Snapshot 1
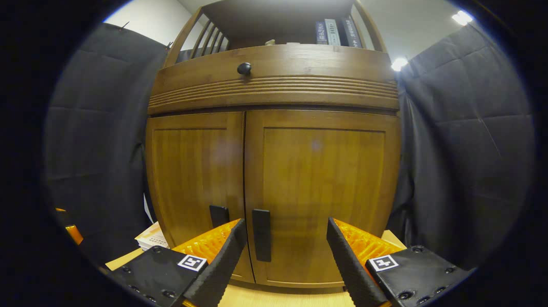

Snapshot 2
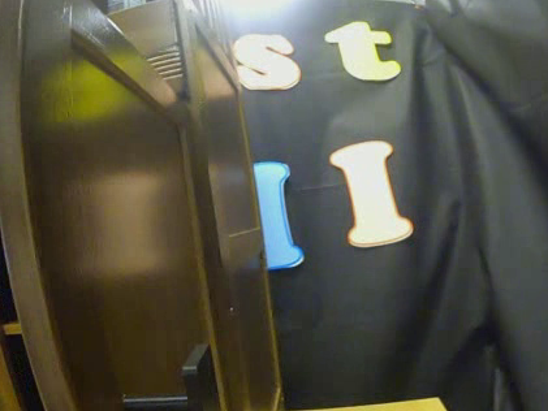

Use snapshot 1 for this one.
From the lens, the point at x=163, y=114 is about 33 centimeters away.
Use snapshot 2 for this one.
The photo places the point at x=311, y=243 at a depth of 102 centimeters.
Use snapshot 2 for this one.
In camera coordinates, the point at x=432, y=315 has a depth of 97 centimeters.
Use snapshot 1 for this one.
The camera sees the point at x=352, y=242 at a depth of 9 centimeters.
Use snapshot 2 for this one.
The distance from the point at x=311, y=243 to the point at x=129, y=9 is 76 centimeters.
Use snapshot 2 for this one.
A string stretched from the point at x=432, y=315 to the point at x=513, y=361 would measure 26 centimeters.
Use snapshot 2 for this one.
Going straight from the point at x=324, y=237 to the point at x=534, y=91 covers 65 centimeters.
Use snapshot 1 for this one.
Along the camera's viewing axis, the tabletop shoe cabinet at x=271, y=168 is 28 centimeters out.
